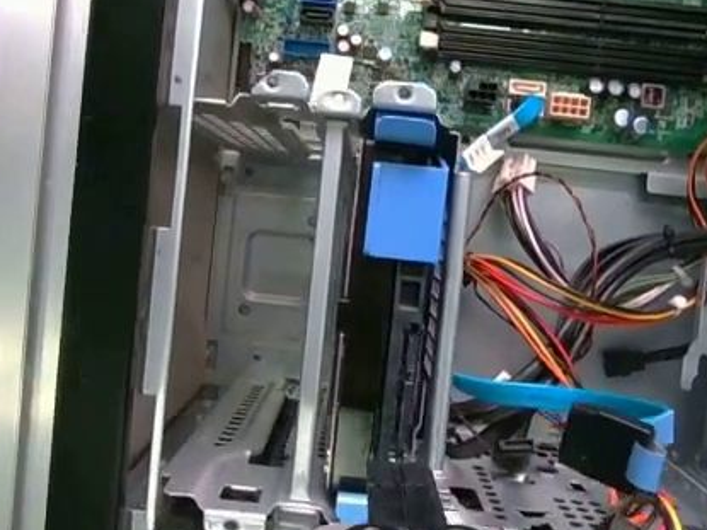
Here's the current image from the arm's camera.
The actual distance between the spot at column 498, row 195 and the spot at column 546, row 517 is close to 0.147 metres.
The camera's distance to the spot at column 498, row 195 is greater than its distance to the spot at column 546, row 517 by 0.073 metres.
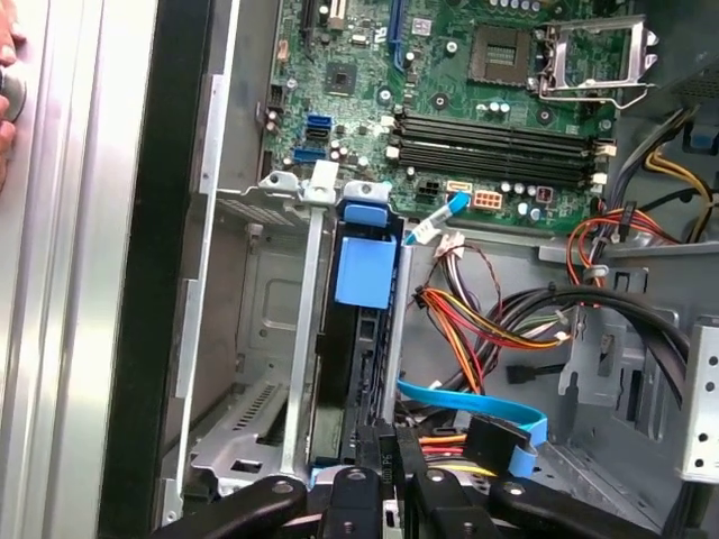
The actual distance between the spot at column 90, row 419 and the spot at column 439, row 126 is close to 0.338 metres.
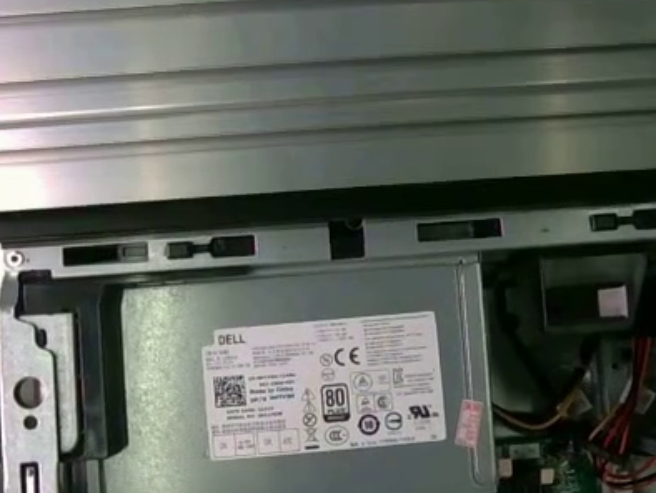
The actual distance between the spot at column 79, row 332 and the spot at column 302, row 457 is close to 0.081 metres.
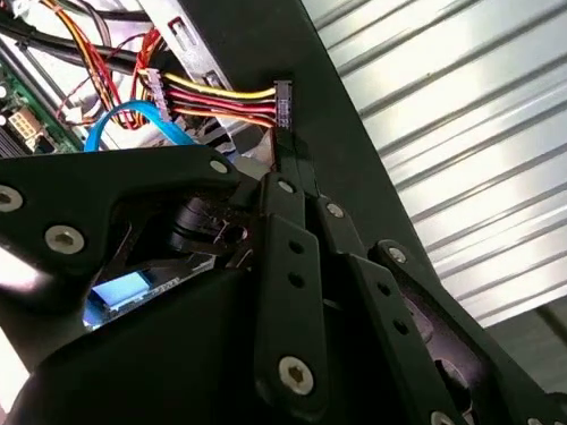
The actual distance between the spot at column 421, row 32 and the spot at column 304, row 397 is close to 0.326 metres.
